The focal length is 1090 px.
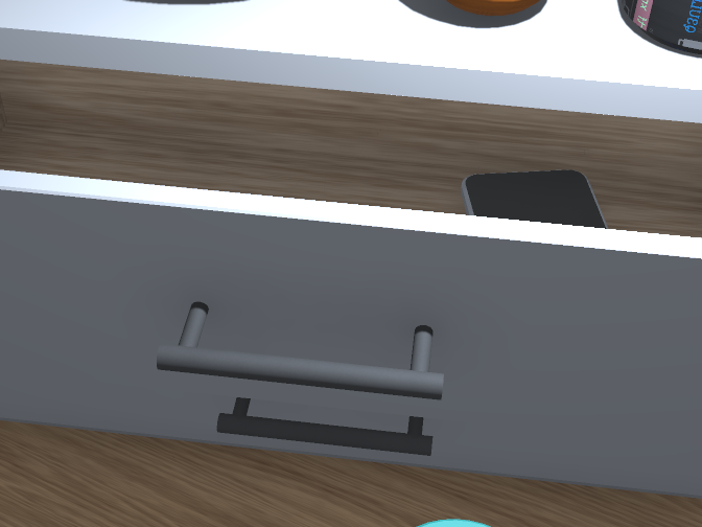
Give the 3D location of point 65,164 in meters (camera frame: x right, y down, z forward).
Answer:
(-0.166, -0.058, 0.638)

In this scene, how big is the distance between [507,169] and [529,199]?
0.04 metres

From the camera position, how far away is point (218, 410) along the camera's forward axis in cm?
64.6

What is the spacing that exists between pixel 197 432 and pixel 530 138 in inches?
10.42

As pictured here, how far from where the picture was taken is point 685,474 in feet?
2.07

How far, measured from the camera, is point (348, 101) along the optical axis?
0.62 metres

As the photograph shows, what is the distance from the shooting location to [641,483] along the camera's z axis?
25.33 inches

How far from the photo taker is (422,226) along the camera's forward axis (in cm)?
43.1

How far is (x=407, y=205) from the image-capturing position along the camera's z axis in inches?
24.33

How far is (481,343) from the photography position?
47.0cm

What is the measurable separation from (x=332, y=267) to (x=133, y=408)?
0.25m

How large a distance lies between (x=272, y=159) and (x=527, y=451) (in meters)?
0.23

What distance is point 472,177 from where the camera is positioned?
2.049ft

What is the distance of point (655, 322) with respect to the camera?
0.45 m

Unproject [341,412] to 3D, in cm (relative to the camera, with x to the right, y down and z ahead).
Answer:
(-0.6, 8.6, 63.3)

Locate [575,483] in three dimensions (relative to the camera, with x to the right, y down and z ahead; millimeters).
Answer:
(138, 136, 671)
